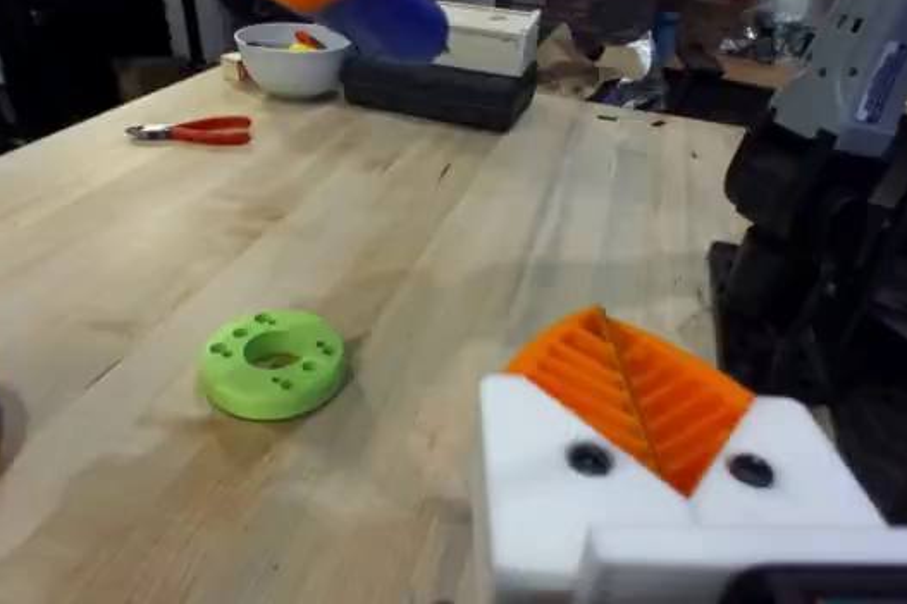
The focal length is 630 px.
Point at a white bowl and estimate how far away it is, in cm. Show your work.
Pixel: (291, 59)
Edge pixels: (241, 61), (343, 61)
Size in pixels = 343 - 241 = 102 px
Actual size ~ 12.8 cm
Distance from the camera = focal length * actual size / size in pixels = 630 * 12.8 / 102 = 79.1 cm
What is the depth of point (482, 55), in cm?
78.9
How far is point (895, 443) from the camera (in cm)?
145.6
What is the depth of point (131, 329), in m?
0.431
